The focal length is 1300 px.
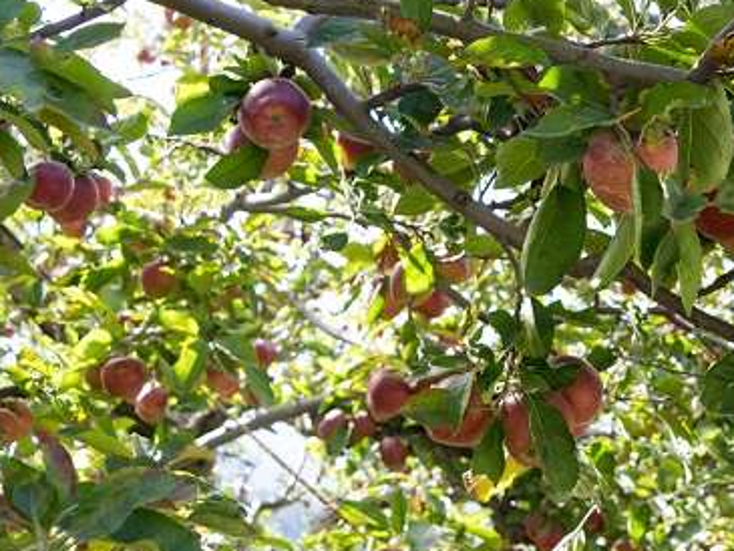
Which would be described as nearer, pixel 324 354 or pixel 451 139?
pixel 451 139

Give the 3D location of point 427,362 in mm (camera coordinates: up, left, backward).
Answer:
(-143, -99, -2128)

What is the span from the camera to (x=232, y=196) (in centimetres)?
381

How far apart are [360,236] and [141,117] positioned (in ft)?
2.30

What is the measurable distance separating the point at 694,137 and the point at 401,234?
105cm

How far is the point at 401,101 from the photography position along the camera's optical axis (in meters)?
1.94

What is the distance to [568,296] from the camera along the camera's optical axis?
336 centimetres

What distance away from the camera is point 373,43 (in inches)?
66.6

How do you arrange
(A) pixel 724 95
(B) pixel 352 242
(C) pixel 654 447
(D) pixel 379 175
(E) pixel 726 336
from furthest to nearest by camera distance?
(C) pixel 654 447 → (B) pixel 352 242 → (D) pixel 379 175 → (E) pixel 726 336 → (A) pixel 724 95

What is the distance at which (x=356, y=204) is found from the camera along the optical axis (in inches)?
84.8

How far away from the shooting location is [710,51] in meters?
1.22

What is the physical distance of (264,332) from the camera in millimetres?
4003

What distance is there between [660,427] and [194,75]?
1895 millimetres

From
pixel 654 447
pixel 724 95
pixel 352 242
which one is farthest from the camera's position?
pixel 654 447

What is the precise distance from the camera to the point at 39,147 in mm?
1751

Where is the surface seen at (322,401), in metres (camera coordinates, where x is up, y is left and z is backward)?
(-0.32, 0.11, -3.36)

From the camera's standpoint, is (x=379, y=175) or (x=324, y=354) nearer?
(x=379, y=175)

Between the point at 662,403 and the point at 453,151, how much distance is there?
1.38 m

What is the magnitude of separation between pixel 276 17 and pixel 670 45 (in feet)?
8.62

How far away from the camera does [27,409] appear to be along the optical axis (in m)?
2.41

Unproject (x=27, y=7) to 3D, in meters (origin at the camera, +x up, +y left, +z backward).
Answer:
(0.35, 0.43, -1.71)

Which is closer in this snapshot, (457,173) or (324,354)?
(457,173)

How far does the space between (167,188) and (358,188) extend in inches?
55.7
